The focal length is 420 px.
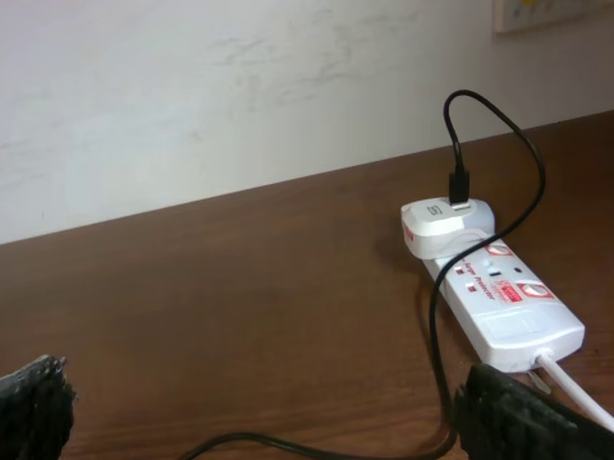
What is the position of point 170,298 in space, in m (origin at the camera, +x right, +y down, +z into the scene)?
(-0.142, 0.071, 0.421)

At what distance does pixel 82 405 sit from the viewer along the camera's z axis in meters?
0.315

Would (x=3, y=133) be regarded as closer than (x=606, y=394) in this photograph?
No

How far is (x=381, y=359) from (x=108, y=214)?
19.39 inches

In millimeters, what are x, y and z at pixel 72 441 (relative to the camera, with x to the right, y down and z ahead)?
(-173, 156, 288)

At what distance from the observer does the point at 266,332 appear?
0.355 meters

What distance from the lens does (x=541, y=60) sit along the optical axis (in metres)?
0.591

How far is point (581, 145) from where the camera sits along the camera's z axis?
558mm

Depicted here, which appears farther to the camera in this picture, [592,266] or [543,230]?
[543,230]

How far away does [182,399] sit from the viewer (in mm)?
307

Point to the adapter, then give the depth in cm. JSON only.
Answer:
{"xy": [438, 224], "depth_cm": 35.3}

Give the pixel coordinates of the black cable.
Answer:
[436, 345]

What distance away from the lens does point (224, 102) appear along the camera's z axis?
0.563 metres

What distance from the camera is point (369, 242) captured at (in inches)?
17.66

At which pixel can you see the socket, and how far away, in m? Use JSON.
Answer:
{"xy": [502, 300], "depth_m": 0.309}

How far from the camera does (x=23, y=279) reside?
512mm

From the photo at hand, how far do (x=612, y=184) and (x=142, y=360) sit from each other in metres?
0.504

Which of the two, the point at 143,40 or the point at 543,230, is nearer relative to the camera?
the point at 543,230

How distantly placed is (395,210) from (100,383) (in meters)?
0.357

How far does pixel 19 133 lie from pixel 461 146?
63.1cm
